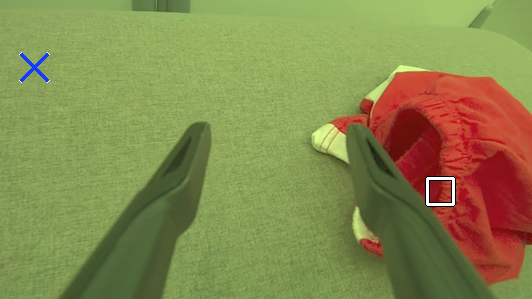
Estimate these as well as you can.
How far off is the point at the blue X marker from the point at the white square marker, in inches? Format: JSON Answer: {"result_in": 10.9}
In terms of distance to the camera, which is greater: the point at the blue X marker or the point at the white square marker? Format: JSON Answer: {"result": "point at the blue X marker"}
